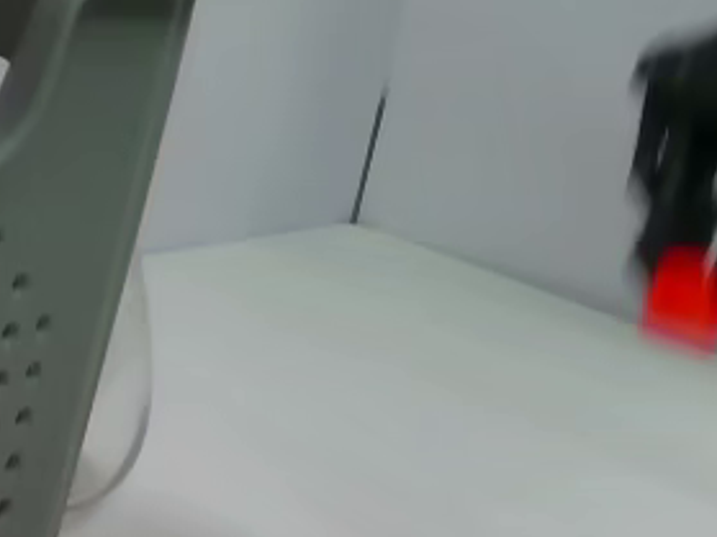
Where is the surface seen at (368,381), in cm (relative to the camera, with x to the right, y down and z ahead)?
(0.5, 5.2, 71.6)

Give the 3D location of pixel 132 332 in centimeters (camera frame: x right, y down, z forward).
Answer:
(-7.6, 2.1, 52.7)

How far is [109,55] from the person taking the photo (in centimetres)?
30.6

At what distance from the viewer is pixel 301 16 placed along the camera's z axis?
881mm

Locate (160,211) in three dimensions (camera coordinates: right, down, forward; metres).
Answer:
(-0.104, -0.030, 0.827)

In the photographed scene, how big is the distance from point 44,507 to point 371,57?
25.57 inches

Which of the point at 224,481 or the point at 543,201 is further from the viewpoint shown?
the point at 543,201

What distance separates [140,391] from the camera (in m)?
0.538

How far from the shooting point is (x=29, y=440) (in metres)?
0.329

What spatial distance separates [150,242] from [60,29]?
553 millimetres

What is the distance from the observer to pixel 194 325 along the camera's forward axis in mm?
737

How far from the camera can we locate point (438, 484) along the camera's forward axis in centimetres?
61.6

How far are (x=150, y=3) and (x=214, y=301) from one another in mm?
475

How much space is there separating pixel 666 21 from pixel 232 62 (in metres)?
0.260

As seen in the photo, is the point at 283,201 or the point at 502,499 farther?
the point at 283,201

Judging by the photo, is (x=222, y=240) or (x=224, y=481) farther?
(x=222, y=240)

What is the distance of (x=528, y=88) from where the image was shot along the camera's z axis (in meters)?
0.951

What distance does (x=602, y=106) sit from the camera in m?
0.932

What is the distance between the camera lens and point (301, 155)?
0.932 m

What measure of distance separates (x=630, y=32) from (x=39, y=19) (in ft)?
2.232

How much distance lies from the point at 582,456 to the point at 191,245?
275 mm
